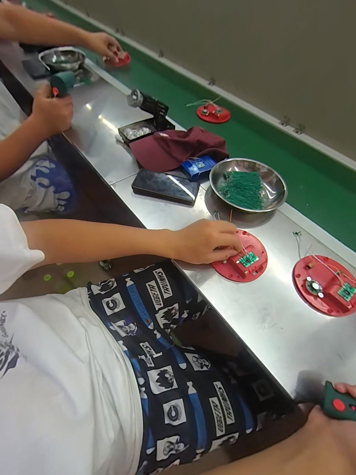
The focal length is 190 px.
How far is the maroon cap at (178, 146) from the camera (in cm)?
54.1
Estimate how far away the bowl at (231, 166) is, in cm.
47.5
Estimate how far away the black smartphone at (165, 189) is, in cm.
47.9
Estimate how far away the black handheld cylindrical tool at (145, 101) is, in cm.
54.1
